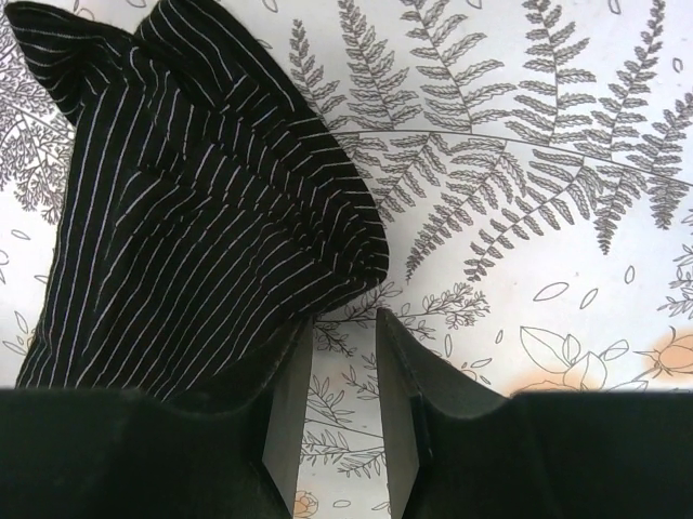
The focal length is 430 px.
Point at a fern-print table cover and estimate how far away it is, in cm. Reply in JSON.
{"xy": [515, 132], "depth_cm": 13.4}
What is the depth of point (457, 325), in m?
0.158
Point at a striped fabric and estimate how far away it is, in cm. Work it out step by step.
Location: (220, 221)
Opposite edges: (65, 200), (367, 191)
Apparent size = √((367 - 65)² + (200 - 191)²) = 302 px
Real size ≈ 10.7 cm
Distance = focal length · real size / apparent size = 430 · 10.7 / 302 = 15.2 cm
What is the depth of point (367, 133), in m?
0.139
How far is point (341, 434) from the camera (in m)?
0.181
